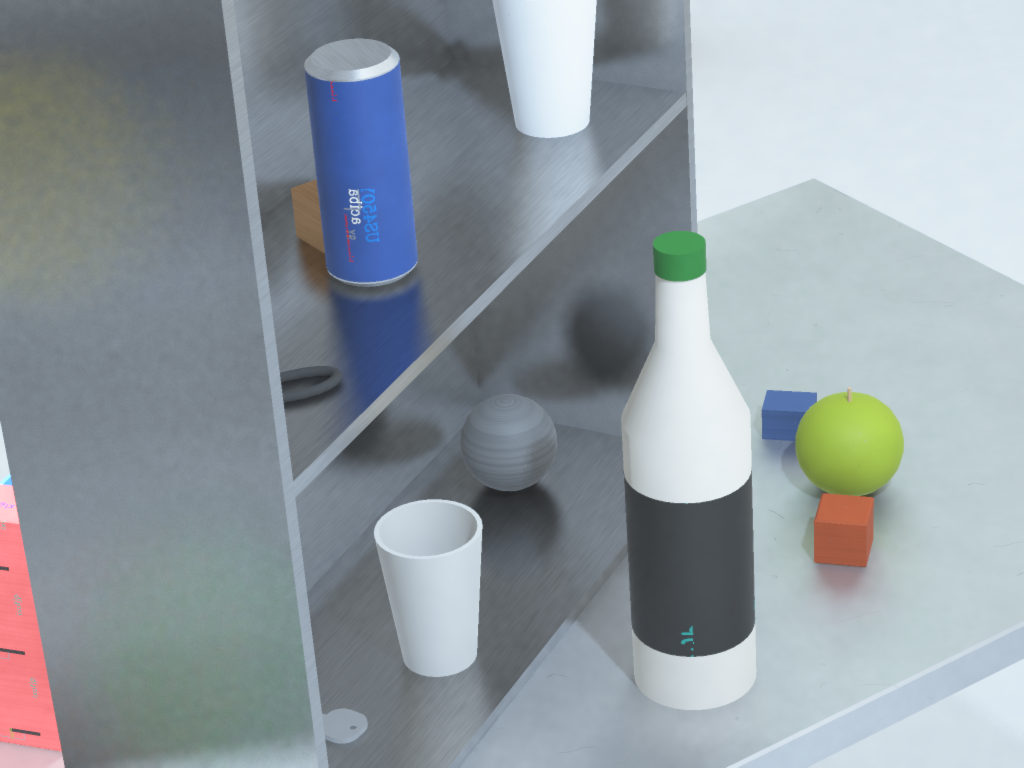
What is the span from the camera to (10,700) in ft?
5.331

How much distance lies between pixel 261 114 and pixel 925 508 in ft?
1.769

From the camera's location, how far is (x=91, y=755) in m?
1.507

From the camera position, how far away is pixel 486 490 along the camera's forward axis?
1.844 meters

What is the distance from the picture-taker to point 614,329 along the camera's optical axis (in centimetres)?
185.3

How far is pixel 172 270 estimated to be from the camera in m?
1.301

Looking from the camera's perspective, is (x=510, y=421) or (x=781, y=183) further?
(x=781, y=183)

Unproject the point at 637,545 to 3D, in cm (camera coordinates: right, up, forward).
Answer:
(7.5, -9.6, 159.0)

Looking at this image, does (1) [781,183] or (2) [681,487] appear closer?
(2) [681,487]

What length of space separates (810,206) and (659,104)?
20.38 inches

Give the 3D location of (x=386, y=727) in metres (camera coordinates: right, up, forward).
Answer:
(-0.076, -0.208, 1.618)

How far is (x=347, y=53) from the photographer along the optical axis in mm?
1481

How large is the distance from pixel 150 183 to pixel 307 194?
28.9cm

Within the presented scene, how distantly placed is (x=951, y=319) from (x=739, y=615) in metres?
0.505

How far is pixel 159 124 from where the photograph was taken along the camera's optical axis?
1260 mm

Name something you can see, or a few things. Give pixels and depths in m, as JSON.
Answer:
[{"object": "cup", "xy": [433, 582], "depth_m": 1.614}, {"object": "cube", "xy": [843, 530], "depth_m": 1.739}]

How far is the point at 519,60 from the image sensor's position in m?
1.661

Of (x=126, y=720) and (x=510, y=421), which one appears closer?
(x=126, y=720)
